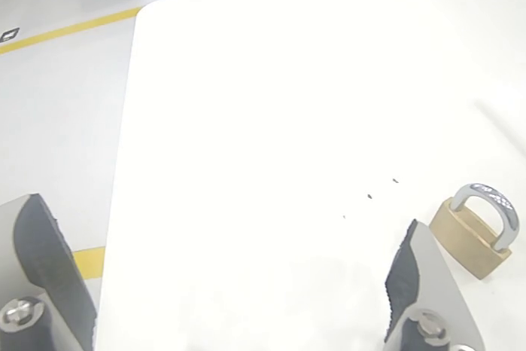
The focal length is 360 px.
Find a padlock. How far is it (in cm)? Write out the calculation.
Position in the image: (458, 227)
Opposite edges: (451, 198), (509, 256)
Span in pixels = √((509 - 451)² + (256 - 198)²) = 82 px
Physical span ≈ 4.4 cm
Distance = focal length · physical span / span in pixels = 360 · 4.4 / 82 = 19.3 cm
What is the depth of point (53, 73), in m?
1.763
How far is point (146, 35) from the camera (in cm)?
43.4
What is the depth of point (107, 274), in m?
0.271
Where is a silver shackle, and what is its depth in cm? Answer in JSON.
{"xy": [509, 216], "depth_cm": 17.5}
